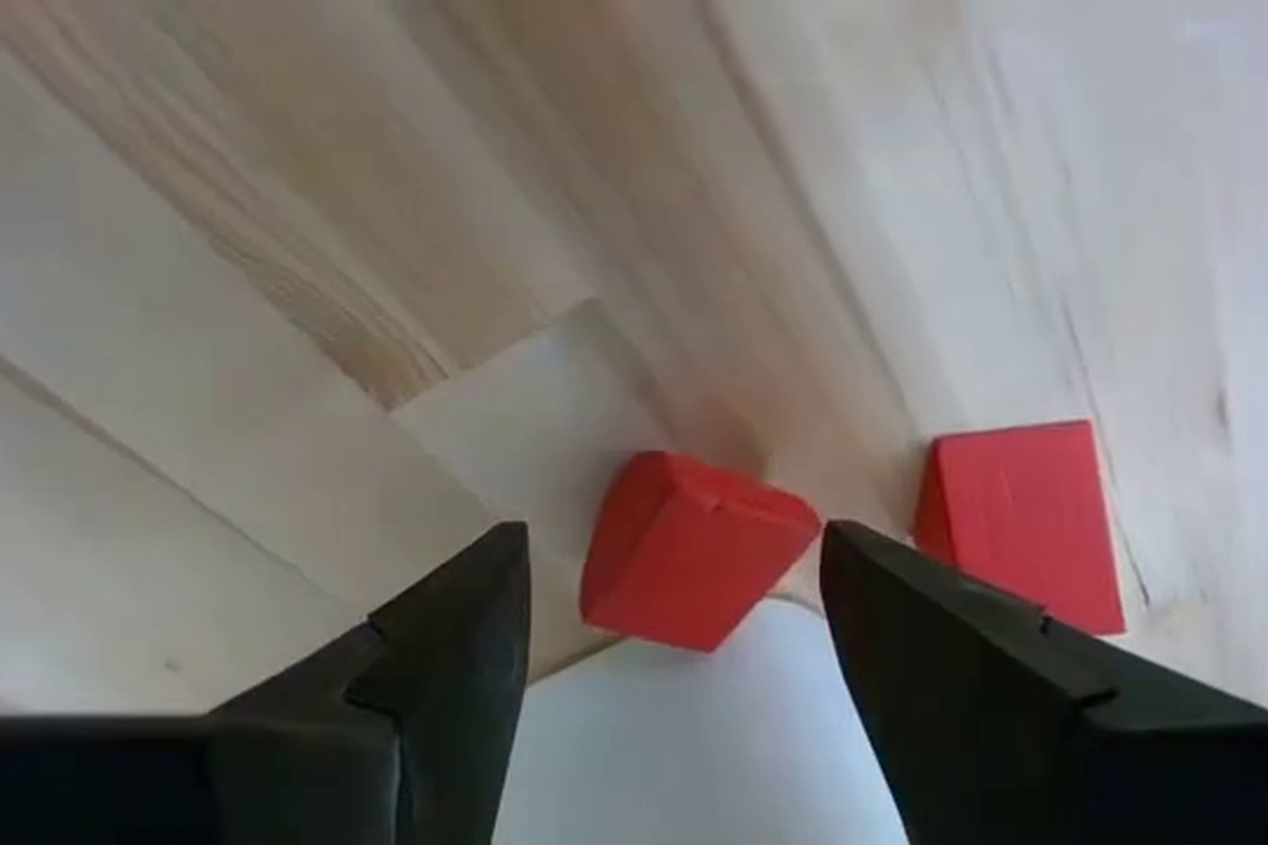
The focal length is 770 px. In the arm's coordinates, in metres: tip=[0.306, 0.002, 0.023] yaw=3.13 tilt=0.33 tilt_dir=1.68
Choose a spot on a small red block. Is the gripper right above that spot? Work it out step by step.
Small red block: at (705, 531)
Spot straight below the gripper: (683, 495)
Offset right in the picture ~ 0.004 m
Offset up in the picture ~ -0.007 m
Picture right, in the arm's axes = (cos(yaw), sin(yaw)) = (cos(3.13), sin(3.13)) = (-1.000, 0.012)
Picture up, in the arm's axes = (-sin(yaw), cos(yaw)) = (-0.012, -1.000)
Move = offset right * picture right + offset up * picture up = 0.004 * (-1.000, 0.012) + (-0.007) * (-0.012, -1.000) = (-0.004, 0.007) m
New position = tip + move = (0.306, 0.002) + (-0.004, 0.007) = (0.302, 0.009) m
Distance to move = sqrt((-0.004)**2 + 0.007**2) = 0.008 m
Lined up (within 0.02 m)? 0.008 < 0.02, so yes
